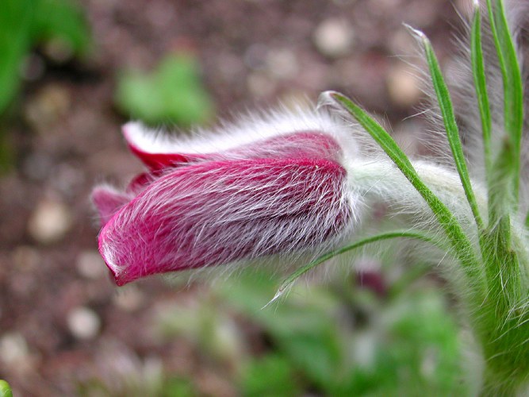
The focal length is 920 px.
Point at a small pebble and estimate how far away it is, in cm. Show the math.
Pixel: (49, 221)
Edge pixels: (35, 239), (63, 204)
Size in the image = √((63 − 35)² + (239 − 204)²) = 45 px
Real size ≈ 1.0 cm
Depth = focal length × real size / size in the image = 920 × 1.0 / 45 = 20.4 cm
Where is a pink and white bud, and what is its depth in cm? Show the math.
Pixel: (228, 197)
Edge pixels: (101, 230), (344, 168)
Size in the image = √((344 − 101)² + (230 − 168)²) = 251 px
Real size ≈ 3.2 cm
Depth = focal length × real size / size in the image = 920 × 3.2 / 251 = 11.7 cm
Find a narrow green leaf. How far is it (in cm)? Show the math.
Pixel: (450, 125)
Edge pixels: (421, 32), (480, 231)
Size in the image = √((480 − 421)² + (231 − 32)²) = 208 px
Real size ≈ 2.6 cm
Depth = focal length × real size / size in the image = 920 × 2.6 / 208 = 11.5 cm
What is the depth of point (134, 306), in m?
0.203
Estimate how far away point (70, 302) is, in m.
0.200
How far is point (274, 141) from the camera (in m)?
0.122
